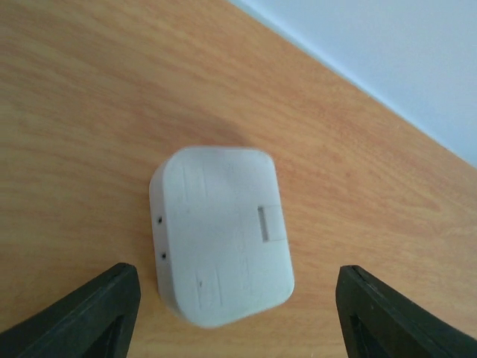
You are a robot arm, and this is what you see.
Give me the depth of the white plug at <224, 268>. Reply in plain English.

Roughly 106 mm.

i wonder if the white plug at <224, 268> is wider than 76 mm

no

